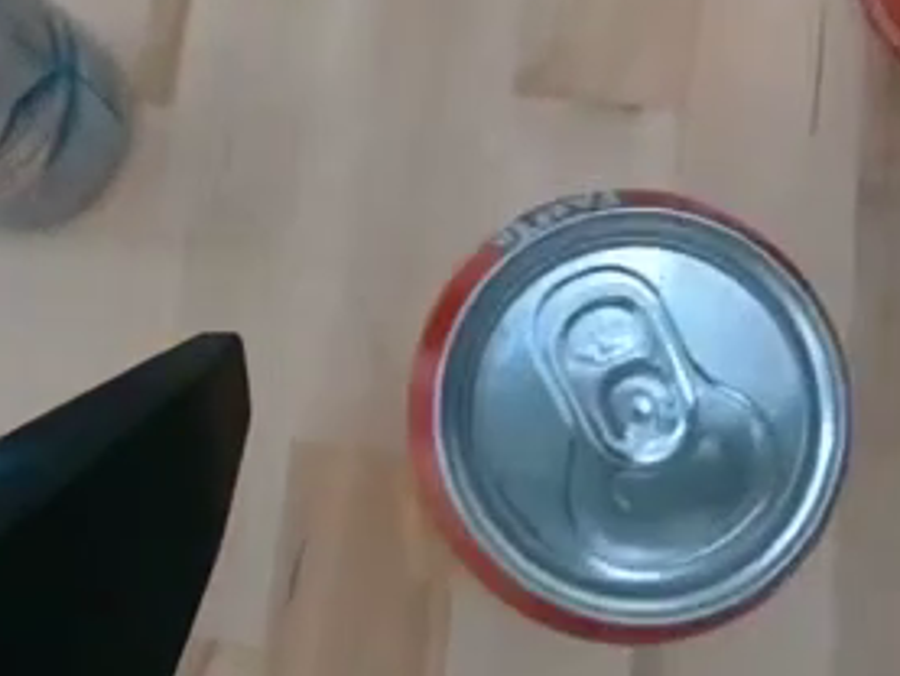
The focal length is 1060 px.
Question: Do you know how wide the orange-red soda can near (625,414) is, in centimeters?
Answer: 5.8 centimeters

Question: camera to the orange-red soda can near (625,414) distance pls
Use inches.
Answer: 5.4 inches

